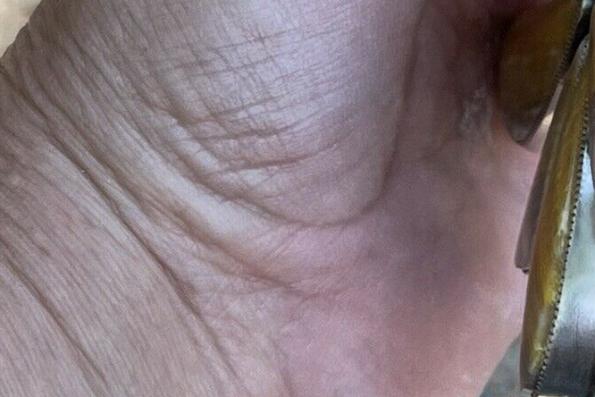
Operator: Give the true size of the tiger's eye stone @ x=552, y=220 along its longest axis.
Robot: Around 4.2 centimeters long.
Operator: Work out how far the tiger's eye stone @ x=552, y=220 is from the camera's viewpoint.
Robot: 24.7 centimeters, roughly.
